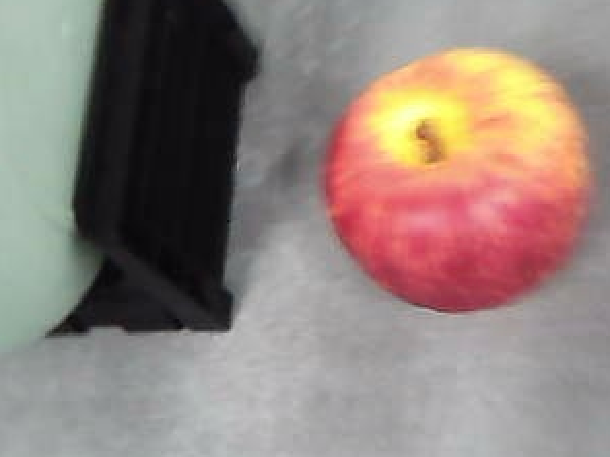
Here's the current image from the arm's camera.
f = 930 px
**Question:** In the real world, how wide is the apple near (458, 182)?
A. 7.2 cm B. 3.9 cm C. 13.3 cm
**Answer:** A

